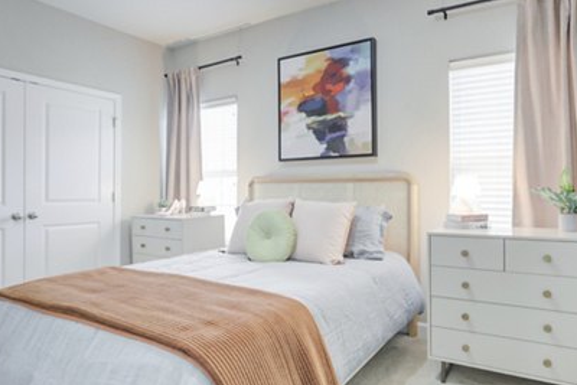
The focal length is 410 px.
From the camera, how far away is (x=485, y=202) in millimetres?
2627

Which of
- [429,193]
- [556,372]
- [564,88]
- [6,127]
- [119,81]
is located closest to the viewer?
[556,372]

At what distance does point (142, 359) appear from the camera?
1.30 m

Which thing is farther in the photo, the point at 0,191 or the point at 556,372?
the point at 0,191

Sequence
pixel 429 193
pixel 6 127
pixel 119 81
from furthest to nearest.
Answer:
pixel 119 81 > pixel 6 127 > pixel 429 193

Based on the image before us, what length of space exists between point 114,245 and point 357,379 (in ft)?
9.18

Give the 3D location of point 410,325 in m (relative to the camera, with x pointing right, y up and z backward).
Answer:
(0.86, -0.93, -2.77)

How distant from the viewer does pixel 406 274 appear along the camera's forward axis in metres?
2.54

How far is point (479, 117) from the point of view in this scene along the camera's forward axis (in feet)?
8.70

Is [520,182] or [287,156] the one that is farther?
[287,156]

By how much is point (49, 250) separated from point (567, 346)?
3777 millimetres

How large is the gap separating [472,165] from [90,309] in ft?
7.78

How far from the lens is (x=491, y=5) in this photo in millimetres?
2569

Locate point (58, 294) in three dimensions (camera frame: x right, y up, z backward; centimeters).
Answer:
(-96, -43, -181)

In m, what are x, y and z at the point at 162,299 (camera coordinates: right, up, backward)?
(-0.51, -0.44, -1.71)

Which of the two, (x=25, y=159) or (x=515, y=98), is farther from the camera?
(x=25, y=159)

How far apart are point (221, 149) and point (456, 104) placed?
7.56 ft

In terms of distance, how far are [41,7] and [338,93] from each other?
2540 millimetres

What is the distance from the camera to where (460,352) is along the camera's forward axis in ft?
6.78

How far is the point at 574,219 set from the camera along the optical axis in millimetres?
1989

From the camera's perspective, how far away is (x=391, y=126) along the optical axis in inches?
118

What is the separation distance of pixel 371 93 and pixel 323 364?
83.0 inches

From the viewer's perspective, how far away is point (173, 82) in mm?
4362
